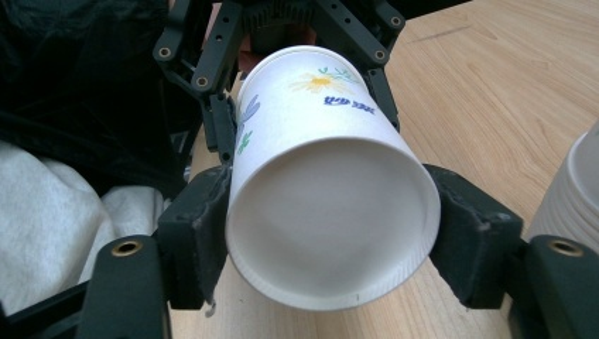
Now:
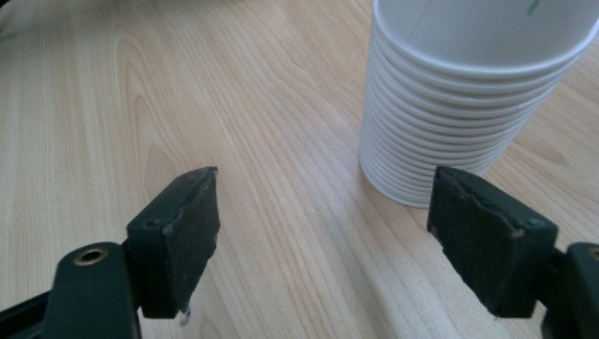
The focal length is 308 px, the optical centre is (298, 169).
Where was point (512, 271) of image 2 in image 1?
on the gripper
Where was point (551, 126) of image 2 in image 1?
out of view
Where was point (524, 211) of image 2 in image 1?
on the gripper
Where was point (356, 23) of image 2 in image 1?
[508, 132]
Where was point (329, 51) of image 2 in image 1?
[479, 157]
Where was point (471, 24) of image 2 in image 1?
out of view
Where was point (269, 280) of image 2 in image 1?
out of view
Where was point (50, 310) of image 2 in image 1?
on the gripper
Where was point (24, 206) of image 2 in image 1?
hidden
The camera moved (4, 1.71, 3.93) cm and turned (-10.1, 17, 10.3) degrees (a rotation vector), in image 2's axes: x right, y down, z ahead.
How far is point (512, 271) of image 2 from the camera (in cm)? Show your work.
In image 1: it moves with the camera, so can't triangulate
Depth ≈ 6.6 cm
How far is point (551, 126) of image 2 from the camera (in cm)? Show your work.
In image 1: out of view, so can't triangulate
Depth ≈ 19.4 cm
